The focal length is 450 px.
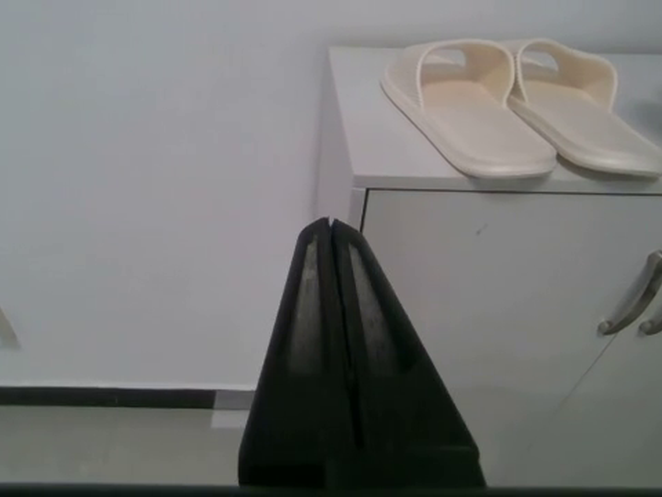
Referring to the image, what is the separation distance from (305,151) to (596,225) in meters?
0.301

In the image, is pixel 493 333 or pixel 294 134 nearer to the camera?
pixel 493 333

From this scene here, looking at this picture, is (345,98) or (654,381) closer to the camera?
(345,98)

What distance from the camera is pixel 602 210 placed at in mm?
278

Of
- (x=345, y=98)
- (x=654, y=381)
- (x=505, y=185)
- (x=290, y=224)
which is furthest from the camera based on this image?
(x=290, y=224)

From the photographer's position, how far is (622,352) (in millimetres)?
378

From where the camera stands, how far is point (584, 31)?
0.462m

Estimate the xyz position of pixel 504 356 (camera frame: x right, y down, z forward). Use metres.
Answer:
(0.137, 0.087, 0.367)

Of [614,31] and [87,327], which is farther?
[87,327]

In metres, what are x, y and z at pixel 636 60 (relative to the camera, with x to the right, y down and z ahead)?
(0.285, -0.176, 0.441)

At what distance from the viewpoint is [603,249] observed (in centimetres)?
29.9

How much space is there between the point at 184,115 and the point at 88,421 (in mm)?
600

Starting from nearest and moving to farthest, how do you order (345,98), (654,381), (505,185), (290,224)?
(505,185)
(345,98)
(654,381)
(290,224)

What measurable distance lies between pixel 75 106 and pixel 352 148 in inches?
13.51

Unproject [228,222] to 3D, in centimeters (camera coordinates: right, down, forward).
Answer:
(-13.0, -3.2, 54.9)

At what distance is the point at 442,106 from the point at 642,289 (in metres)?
0.189

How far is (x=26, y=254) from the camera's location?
54.9 cm

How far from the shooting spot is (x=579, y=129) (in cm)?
27.8

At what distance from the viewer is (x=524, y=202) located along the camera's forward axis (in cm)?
26.6

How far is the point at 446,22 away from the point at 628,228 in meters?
0.263

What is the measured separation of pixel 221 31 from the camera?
41.6 centimetres

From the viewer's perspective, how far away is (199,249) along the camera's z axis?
0.571 meters

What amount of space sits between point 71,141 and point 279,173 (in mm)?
230
